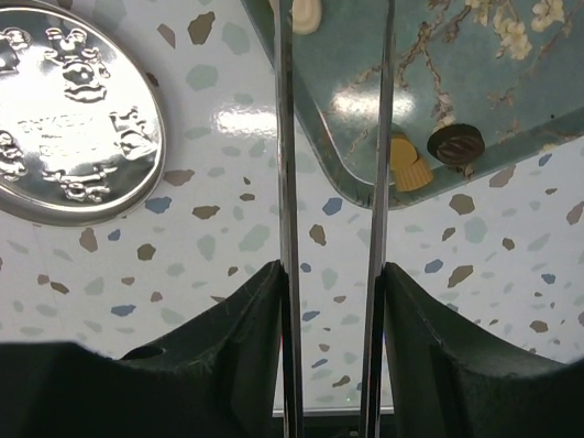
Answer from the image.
> Suppose the robot wants the round metal lid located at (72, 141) to leave its view as fast as possible. Should it rotate the camera right or left?
Right
> Does the round metal lid appear somewhere other than right of the photo's centre?
Yes
